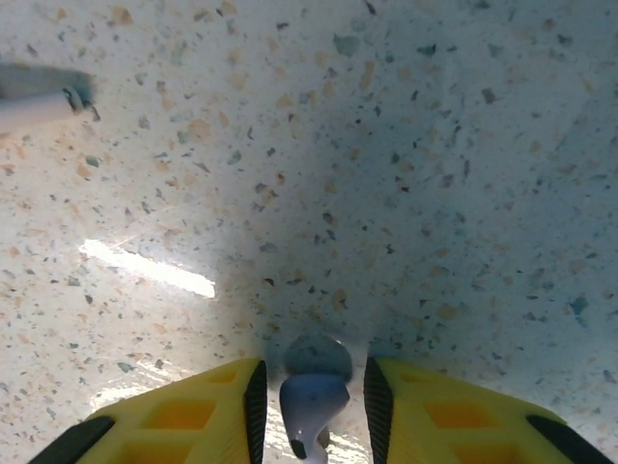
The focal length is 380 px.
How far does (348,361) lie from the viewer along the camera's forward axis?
9.2cm

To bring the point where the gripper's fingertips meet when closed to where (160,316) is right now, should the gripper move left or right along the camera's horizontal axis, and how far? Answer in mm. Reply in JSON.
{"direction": "left", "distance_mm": 38}

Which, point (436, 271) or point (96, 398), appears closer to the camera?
point (436, 271)

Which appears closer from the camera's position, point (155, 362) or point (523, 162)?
point (523, 162)

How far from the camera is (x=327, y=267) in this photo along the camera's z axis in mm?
84

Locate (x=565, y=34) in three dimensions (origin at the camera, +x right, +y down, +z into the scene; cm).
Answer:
(4.3, -3.4, 6.4)

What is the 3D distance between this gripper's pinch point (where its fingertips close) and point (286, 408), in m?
0.01

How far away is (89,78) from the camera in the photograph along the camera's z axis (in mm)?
75

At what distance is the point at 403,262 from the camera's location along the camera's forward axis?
81 mm

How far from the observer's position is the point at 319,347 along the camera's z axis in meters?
0.09

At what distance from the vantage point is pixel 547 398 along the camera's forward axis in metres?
0.09

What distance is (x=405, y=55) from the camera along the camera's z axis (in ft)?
0.22

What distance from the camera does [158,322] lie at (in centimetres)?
9.4

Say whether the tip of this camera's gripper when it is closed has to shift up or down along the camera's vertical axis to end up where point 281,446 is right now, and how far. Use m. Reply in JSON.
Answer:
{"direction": "down", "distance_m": 0.023}

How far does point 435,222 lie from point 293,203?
0.03 m

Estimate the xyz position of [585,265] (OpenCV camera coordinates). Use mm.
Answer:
(57, 6, 77)

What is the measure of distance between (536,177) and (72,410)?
133mm

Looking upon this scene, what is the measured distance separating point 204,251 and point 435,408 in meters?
0.06

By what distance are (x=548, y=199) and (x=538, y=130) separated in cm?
1.4

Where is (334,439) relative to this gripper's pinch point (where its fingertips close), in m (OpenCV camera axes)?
(0.005, 0.020, 0.008)

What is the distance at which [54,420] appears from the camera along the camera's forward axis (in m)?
0.11

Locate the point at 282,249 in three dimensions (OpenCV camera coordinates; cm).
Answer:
(-0.6, 0.3, 8.3)

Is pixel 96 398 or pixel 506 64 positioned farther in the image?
pixel 96 398

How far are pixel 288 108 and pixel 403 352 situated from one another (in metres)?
0.06
